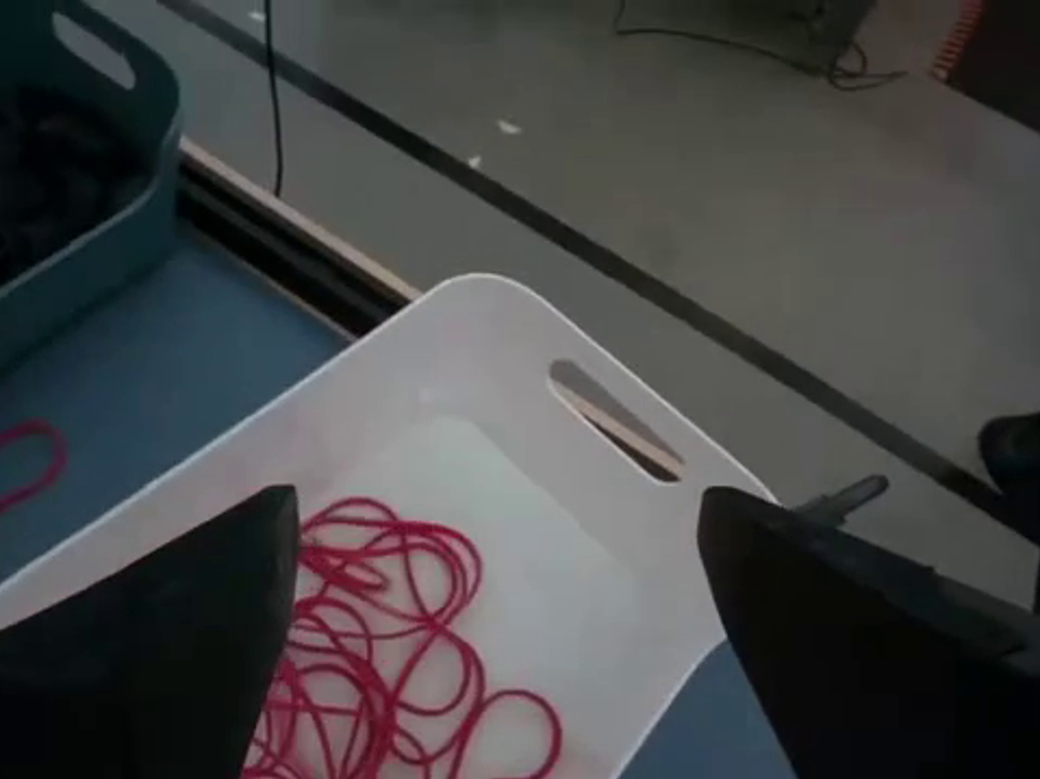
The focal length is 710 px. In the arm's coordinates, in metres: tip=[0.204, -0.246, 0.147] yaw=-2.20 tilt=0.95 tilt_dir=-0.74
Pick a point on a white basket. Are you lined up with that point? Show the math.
White basket: at (426, 424)
Going straight down, the gripper lands at: (403, 696)
Error right in the image ≈ 0.006 m
Error up in the image ≈ 0.104 m
Image right, in the arm's axes = (cos(yaw), sin(yaw)) = (cos(-2.20), sin(-2.20)) = (-0.589, -0.808)
Image up, in the arm's axes = (-sin(yaw), cos(yaw)) = (0.808, -0.589)
Move = error right × image right + error up × image up = 0.006 × (-0.589, -0.808) + 0.104 × (0.808, -0.589) = (0.080, -0.066) m
New position = tip + move = (0.204, -0.246) + (0.080, -0.066) = (0.284, -0.312) m
Length of the move = √(0.080² + (-0.066)²) = 0.104 m
Lined up (within 0.02 m)? 0.104 ≥ 0.02, so no
